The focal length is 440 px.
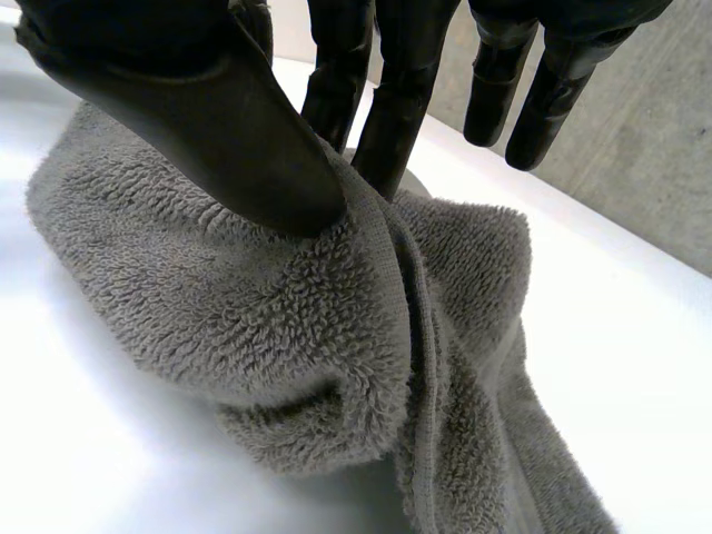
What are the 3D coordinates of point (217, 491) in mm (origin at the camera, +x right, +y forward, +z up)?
(-49, 158, -83)

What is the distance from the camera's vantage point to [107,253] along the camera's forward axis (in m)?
0.146

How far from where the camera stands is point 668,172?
0.595 m

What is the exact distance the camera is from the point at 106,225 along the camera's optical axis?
0.149m

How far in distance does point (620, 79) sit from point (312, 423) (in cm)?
70.3

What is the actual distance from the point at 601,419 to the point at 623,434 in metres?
0.013

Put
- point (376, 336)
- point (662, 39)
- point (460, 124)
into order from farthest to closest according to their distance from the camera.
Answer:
point (460, 124)
point (662, 39)
point (376, 336)

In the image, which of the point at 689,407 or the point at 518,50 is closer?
the point at 518,50

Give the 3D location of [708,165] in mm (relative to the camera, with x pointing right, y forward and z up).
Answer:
(462, 564, 127)

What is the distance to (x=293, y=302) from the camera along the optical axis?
114mm

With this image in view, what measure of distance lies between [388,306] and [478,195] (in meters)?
0.465

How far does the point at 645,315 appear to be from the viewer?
1.351 feet

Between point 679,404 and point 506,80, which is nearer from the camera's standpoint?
point 506,80

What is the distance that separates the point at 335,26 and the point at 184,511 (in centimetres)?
16.6

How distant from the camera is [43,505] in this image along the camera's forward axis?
140 millimetres

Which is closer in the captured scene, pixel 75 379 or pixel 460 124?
pixel 75 379

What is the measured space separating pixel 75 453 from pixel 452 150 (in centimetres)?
62.7

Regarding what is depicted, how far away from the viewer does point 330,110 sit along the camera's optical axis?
0.140 metres

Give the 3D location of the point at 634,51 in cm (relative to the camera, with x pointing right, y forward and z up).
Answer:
(39.1, 60.1, 29.3)

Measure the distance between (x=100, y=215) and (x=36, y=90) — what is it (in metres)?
0.329

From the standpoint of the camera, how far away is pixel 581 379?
0.948ft

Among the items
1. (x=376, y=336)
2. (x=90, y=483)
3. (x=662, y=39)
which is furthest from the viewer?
(x=662, y=39)

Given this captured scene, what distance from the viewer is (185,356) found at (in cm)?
12.7
